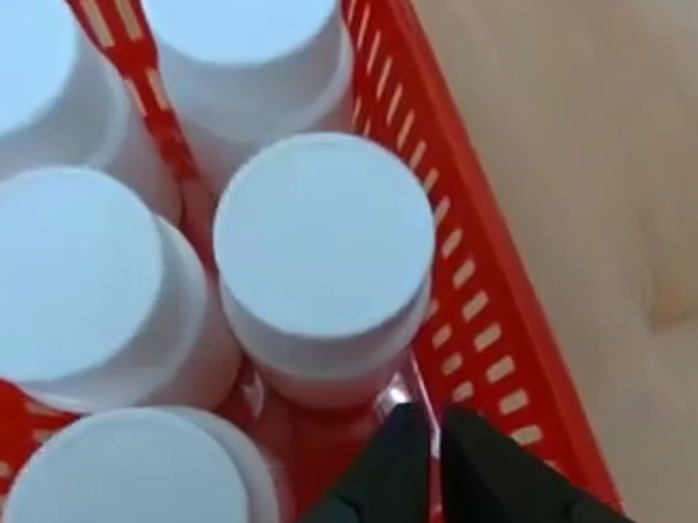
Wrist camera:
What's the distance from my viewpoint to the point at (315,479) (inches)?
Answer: 6.4
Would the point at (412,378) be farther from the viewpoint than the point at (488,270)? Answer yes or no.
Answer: yes
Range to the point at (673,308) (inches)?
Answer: 7.2
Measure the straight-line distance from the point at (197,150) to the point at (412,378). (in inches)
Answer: 2.9
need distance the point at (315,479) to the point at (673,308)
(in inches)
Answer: 4.2
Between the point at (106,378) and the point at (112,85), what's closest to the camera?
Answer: point at (106,378)
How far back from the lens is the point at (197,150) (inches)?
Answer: 5.9
